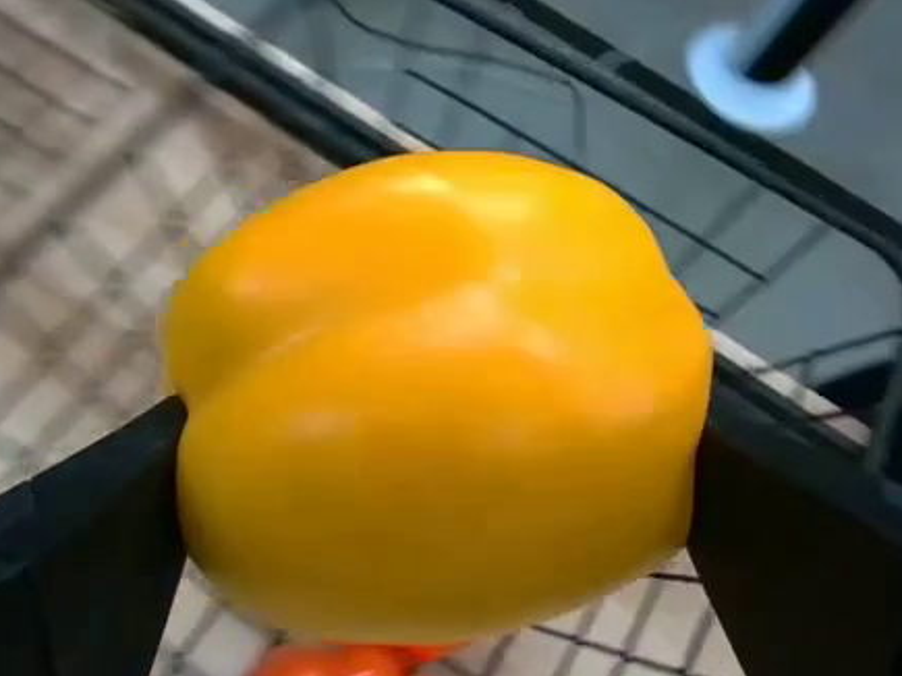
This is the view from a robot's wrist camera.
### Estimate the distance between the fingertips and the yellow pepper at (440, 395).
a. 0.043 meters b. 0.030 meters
b.

